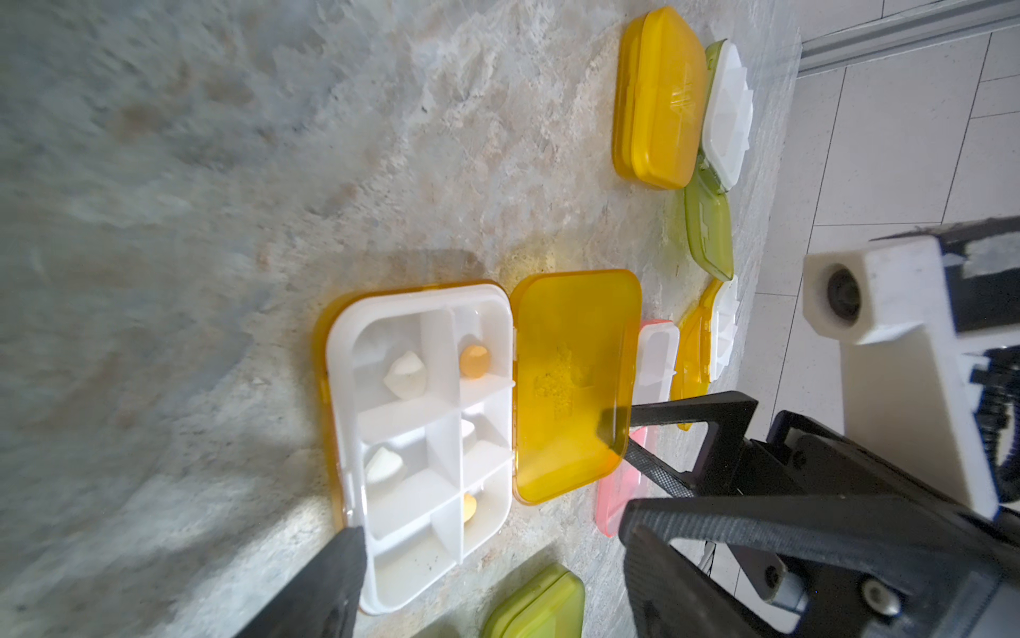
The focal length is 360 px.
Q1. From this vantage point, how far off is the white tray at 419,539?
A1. about 0.125 m

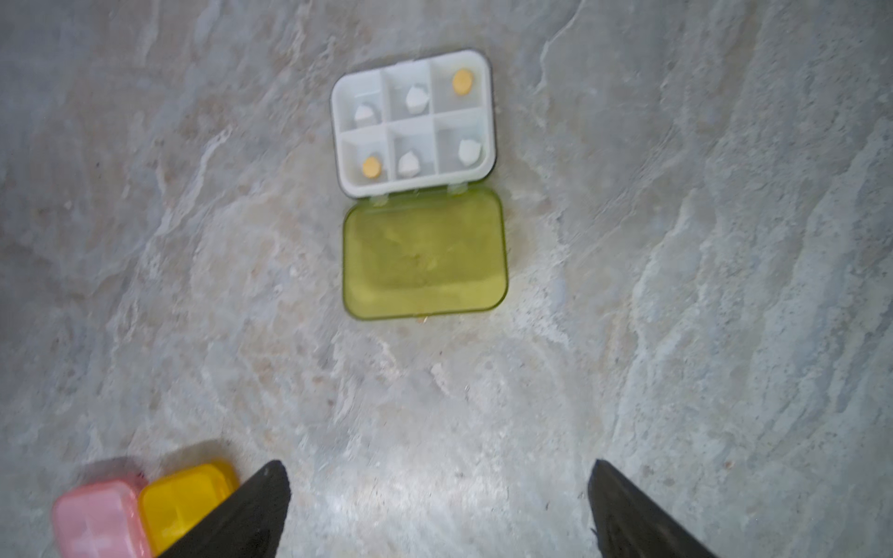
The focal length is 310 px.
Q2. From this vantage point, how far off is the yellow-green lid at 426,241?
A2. about 0.201 m

